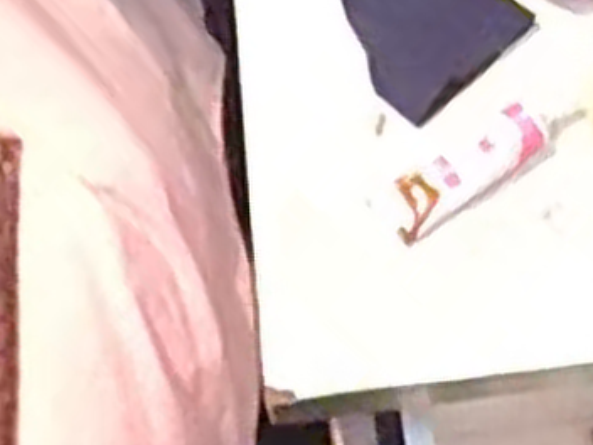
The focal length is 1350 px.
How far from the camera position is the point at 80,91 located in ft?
2.266

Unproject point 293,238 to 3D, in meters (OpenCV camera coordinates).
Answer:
(-0.001, 0.006, 0.561)

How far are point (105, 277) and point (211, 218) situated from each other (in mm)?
108

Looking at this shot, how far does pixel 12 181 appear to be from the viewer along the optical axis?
26.89 inches

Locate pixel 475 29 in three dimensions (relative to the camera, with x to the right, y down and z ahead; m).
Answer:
(0.081, -0.088, 0.606)

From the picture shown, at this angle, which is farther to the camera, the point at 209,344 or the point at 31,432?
the point at 209,344

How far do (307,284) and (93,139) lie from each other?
18.5cm

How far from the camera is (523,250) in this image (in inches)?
21.83

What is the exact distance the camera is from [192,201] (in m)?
0.752

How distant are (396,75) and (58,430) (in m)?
0.227

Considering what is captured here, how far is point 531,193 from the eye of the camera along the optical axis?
1.852ft

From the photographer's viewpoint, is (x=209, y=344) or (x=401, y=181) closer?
(x=401, y=181)

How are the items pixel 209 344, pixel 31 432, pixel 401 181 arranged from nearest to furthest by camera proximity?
pixel 401 181, pixel 31 432, pixel 209 344

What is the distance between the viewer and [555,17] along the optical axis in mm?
606

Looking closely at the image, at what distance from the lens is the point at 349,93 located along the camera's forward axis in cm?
59.6

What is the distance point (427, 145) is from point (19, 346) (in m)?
0.216

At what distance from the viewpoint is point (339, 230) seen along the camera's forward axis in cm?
56.1

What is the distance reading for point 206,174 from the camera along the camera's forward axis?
77.3 cm

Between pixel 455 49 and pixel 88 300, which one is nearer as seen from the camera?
pixel 455 49

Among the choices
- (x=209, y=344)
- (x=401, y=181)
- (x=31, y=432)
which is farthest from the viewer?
(x=209, y=344)

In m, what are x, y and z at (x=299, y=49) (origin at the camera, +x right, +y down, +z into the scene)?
(0.001, -0.078, 0.606)

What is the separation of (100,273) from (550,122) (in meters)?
0.234

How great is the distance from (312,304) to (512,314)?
0.267 feet
